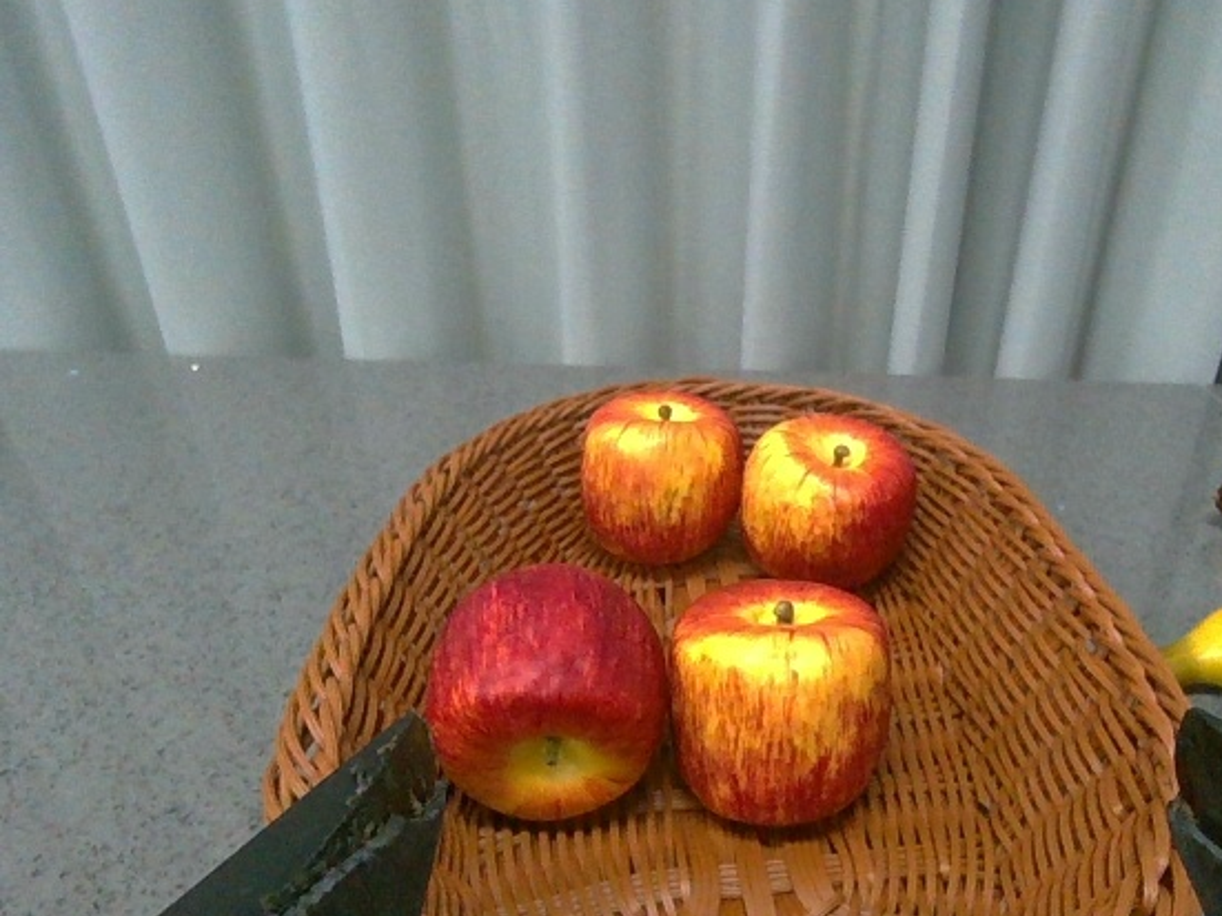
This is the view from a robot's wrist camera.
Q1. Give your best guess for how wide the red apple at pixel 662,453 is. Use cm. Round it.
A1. Roughly 7 centimeters.

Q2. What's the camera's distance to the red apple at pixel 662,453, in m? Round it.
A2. Roughly 0.36 meters.

